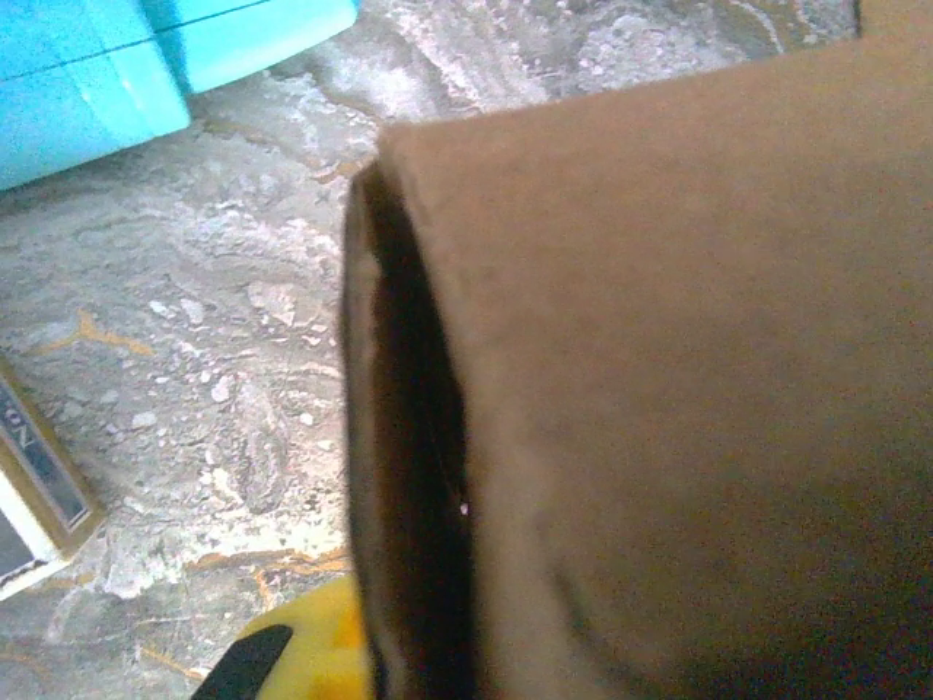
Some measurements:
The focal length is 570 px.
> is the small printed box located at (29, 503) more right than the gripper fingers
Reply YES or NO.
NO
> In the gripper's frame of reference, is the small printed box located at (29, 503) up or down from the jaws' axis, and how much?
up by 0.3 inches
